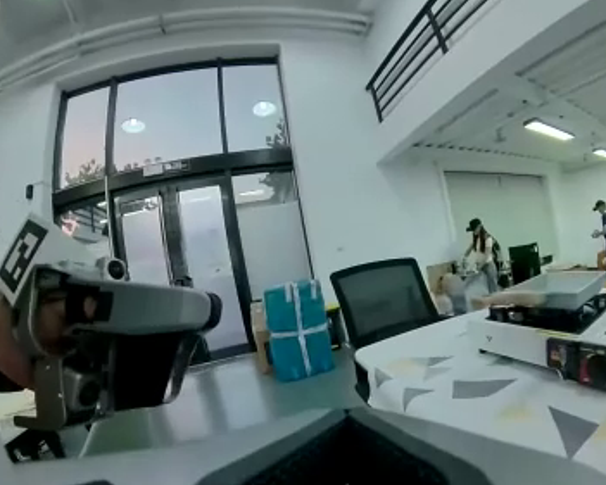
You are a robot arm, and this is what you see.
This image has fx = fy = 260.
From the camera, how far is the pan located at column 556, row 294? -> 0.3 meters
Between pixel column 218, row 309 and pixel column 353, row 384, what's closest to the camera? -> pixel column 218, row 309
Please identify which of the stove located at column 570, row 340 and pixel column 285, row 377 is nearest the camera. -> the stove located at column 570, row 340
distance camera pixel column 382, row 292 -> 1.2 meters
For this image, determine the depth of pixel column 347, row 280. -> 1.2 meters
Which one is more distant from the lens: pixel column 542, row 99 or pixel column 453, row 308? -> pixel column 453, row 308
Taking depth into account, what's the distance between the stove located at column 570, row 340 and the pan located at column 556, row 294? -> 0.1 meters
